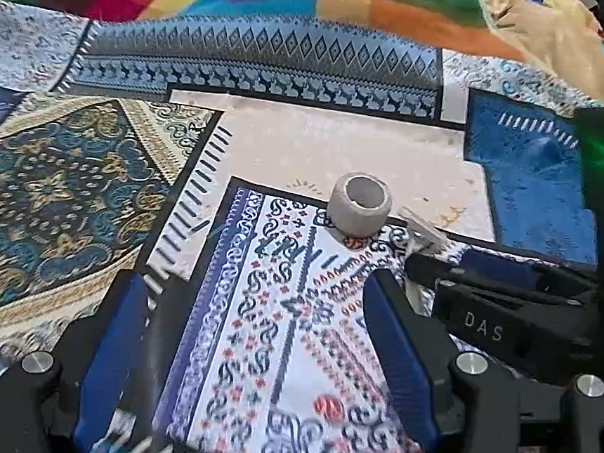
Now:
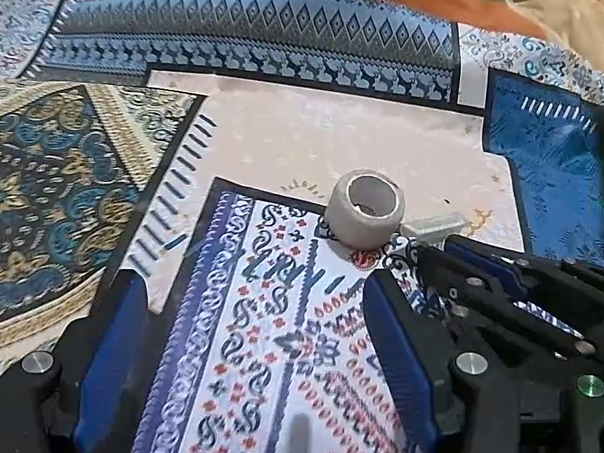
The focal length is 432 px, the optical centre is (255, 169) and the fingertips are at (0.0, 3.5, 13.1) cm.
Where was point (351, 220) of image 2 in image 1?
[349, 212]
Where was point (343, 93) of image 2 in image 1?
[340, 111]
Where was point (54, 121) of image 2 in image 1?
[92, 129]
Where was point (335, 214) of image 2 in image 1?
[335, 208]
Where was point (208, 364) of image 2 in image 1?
[227, 320]
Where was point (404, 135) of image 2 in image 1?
[393, 146]
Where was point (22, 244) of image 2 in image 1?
[69, 228]
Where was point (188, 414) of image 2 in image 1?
[210, 360]
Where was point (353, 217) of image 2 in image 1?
[350, 209]
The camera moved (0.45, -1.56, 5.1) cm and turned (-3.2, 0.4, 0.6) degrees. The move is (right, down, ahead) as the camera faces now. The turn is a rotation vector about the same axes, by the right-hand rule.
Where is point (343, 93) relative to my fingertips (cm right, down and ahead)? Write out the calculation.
Same point in image 1: (340, 111)
Lens distortion: small
Without the rotation = (340, 111) rotated by (3.2, -0.4, -0.6) degrees = (337, 85)
Shift in y = 85 - 93 = -8 px, too small to triangulate
Depth ≈ 35.1 cm
Right of the camera ≈ 7.3 cm
Down from the camera ≈ -6.3 cm
Offset = (right, down, depth) - fingertips = (7.3, -6.3, 35.1) - (0.0, 3.5, 13.1) = (7.3, -9.8, 22.0) cm
Between the fingers? no
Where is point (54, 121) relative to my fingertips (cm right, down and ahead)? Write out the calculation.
Same point in image 1: (92, 129)
Lens distortion: too large to triangulate
Depth ≈ 26.2 cm
Right of the camera ≈ -13.3 cm
Down from the camera ≈ -3.2 cm
Offset = (right, down, depth) - fingertips = (-13.3, -3.2, 26.2) - (0.0, 3.5, 13.1) = (-13.3, -6.7, 13.1) cm
Between the fingers? no
